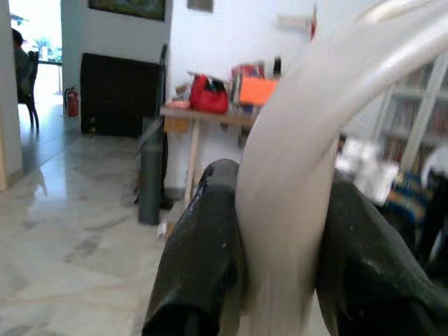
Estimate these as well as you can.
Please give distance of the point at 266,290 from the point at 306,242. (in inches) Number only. 0.6
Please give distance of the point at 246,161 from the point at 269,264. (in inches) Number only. 0.9
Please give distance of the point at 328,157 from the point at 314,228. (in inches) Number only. 0.7
